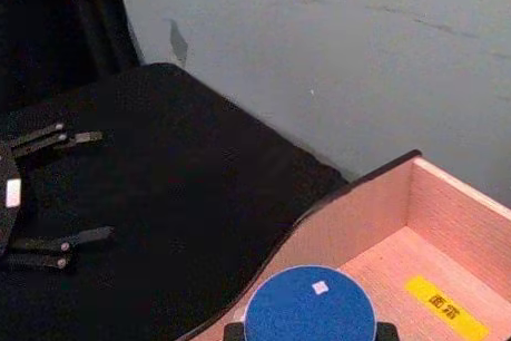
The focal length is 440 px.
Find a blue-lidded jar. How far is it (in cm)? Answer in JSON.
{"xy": [311, 322], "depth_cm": 15.1}
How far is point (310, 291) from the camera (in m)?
0.158
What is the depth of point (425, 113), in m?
0.341
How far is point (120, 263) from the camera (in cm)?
40.4
